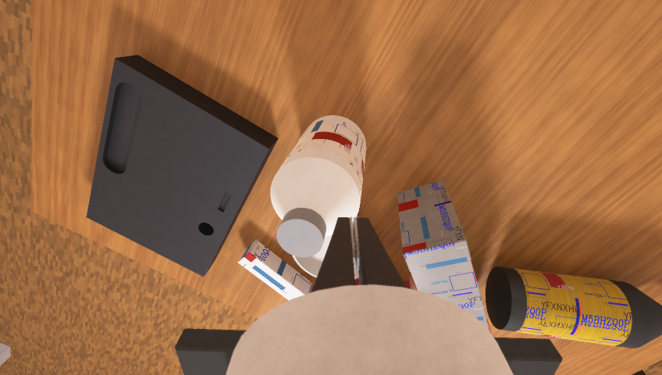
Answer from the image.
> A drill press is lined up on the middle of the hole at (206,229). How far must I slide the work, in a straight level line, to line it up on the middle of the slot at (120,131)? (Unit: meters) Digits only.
0.138
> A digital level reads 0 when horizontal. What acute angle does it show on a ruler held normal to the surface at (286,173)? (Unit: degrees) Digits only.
34
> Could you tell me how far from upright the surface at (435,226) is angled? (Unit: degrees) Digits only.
0
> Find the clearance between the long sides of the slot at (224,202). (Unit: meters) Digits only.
0.007
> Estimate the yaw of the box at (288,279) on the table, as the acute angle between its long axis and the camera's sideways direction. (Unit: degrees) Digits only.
43
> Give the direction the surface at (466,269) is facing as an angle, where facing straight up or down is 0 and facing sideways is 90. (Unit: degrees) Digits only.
0
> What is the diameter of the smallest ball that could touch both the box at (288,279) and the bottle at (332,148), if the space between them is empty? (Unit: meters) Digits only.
0.136
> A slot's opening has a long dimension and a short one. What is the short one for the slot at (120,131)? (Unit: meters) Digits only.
0.027
